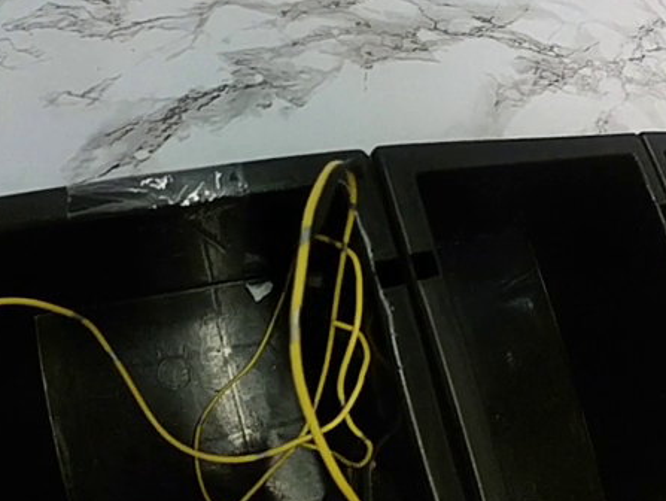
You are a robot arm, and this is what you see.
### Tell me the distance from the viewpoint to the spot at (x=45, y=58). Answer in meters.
0.198 meters.

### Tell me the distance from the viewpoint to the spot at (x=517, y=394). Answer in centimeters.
20.4 centimeters.

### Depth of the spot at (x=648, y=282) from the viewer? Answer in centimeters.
16.9 centimeters.

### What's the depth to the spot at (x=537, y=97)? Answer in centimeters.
27.5 centimeters.

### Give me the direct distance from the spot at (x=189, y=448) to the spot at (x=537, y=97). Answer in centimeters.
26.1 centimeters.

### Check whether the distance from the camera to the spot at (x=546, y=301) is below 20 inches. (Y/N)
Y.

